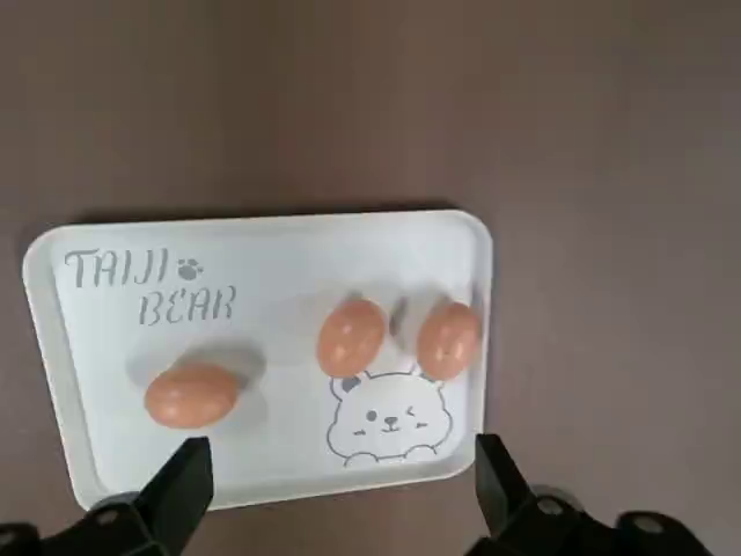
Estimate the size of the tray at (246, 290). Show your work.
Physical size ~ 31.5 cm
Edge pixels: (46, 370), (485, 352)
Size in pixels = sqrt((485 - 46)**2 + (370 - 352)**2) = 439 px
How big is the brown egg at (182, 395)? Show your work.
Physical size ~ 5.9 cm
Edge pixels: (146, 395), (237, 395)
Size in pixels = 237 - 146 = 91 px
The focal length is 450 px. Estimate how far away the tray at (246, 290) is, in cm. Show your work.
Distance from the camera = focal length * physical size / size in pixels = 450 * 31.5 / 439 = 32.3 cm
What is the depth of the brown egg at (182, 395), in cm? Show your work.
Distance from the camera = focal length * physical size / size in pixels = 450 * 5.9 / 91 = 29.2 cm
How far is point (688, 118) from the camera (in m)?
0.34
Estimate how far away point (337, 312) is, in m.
0.31
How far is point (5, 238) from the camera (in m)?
0.28
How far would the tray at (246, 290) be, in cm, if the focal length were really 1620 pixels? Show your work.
Distance from the camera = focal length * physical size / size in pixels = 1620 * 31.5 / 439 = 116.2 cm
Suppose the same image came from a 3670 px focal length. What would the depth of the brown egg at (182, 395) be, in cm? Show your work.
Distance from the camera = focal length * physical size / size in pixels = 3670 * 5.9 / 91 = 237.9 cm
